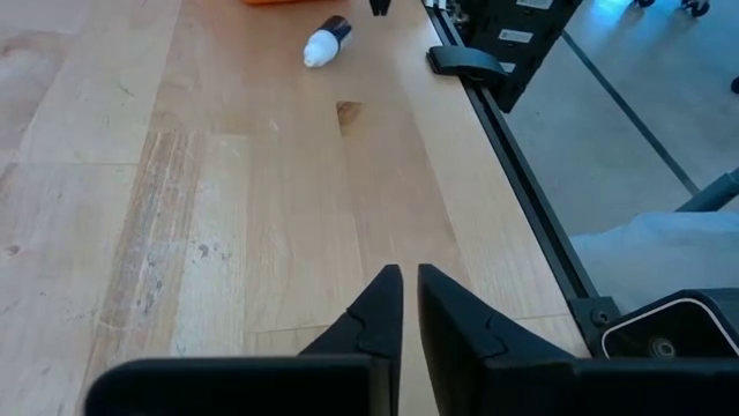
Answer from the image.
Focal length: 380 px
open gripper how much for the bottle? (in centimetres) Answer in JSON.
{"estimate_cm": 1.7}
